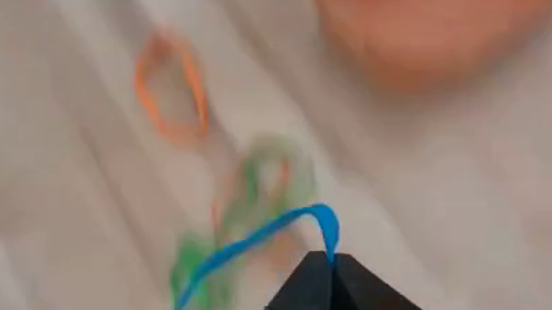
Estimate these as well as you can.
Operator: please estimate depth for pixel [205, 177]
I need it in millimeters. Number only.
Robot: 249
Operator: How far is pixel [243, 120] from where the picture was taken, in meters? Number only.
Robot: 0.260
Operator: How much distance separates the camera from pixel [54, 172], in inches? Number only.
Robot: 10.4
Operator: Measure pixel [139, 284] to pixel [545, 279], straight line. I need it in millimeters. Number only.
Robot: 203
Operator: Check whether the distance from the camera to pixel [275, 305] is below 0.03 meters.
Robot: No.
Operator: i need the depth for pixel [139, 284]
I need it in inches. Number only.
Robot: 9.1
